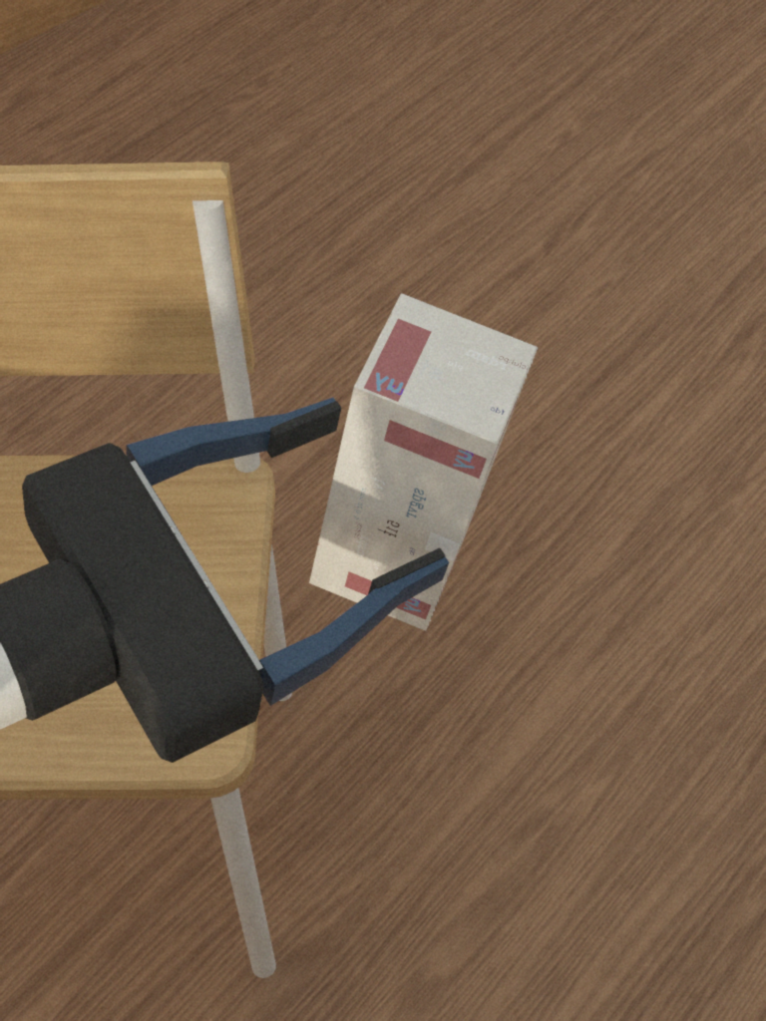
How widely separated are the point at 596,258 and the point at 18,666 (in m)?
1.987

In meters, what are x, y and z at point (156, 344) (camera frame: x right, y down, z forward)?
(-0.228, -0.167, 1.486)

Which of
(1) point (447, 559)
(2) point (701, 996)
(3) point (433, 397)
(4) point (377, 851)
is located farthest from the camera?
(4) point (377, 851)

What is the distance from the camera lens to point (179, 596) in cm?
70.2

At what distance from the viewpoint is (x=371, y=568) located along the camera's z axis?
0.817 m

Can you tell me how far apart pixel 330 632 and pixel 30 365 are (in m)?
0.884

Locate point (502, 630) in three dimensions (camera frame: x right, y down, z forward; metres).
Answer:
(0.164, 0.165, 2.029)

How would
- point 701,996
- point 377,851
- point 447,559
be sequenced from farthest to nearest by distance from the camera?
1. point 377,851
2. point 701,996
3. point 447,559

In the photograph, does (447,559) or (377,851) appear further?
(377,851)

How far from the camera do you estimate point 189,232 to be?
1376mm

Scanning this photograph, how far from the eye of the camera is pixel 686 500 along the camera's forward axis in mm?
2169

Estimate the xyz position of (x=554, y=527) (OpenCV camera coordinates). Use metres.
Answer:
(0.248, 0.025, 2.143)

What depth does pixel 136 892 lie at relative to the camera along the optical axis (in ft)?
5.896

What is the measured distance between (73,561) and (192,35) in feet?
8.211

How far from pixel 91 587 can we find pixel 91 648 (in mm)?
31

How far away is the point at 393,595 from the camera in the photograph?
73.7 cm

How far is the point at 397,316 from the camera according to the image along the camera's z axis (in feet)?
2.368

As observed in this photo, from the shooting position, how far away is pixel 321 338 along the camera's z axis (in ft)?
7.915

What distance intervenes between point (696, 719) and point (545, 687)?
0.659 feet

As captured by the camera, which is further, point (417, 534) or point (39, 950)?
point (39, 950)

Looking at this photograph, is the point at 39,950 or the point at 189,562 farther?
the point at 39,950

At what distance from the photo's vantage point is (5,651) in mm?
669

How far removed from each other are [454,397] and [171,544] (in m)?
0.154
